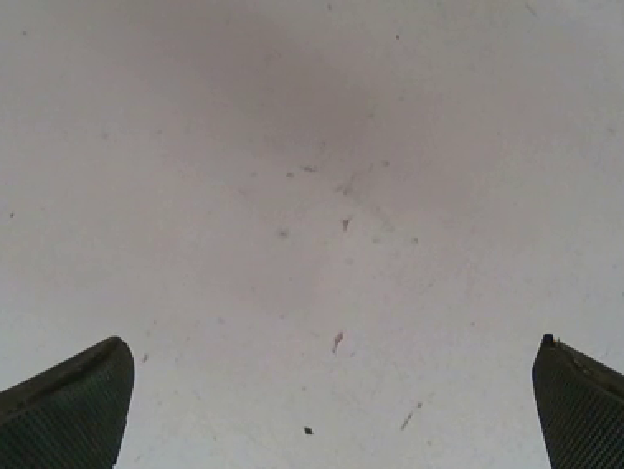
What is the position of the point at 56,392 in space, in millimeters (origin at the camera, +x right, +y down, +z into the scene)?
(-44, 27, 111)

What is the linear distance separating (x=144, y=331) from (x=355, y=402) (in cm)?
11.3

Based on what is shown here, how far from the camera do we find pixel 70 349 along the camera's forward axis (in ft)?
1.020

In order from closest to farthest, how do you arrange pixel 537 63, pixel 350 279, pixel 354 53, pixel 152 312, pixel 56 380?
pixel 56 380
pixel 152 312
pixel 350 279
pixel 354 53
pixel 537 63

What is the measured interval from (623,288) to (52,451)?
355mm

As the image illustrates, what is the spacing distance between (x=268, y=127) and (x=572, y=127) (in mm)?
185

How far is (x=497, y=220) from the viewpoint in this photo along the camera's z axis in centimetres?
36.9

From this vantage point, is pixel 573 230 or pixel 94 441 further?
pixel 573 230

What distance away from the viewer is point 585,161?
1.273 ft

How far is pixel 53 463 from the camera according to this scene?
10.8 centimetres

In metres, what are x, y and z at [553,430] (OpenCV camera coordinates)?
(0.051, 0.041, 0.131)

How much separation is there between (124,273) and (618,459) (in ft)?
0.865

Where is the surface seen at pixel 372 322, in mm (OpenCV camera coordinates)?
(32, 47, 343)

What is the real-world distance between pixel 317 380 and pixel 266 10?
202 millimetres

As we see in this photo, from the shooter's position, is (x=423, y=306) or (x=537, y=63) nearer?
(x=423, y=306)

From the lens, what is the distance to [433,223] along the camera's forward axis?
36.0 cm

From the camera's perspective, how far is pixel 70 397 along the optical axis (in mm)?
115

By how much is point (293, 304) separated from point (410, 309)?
6.4 centimetres

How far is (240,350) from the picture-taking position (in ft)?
1.072

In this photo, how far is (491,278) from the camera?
0.362 m

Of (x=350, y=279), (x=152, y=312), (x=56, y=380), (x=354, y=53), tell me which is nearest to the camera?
(x=56, y=380)

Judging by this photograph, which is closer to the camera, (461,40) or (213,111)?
(213,111)

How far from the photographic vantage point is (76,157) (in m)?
0.328
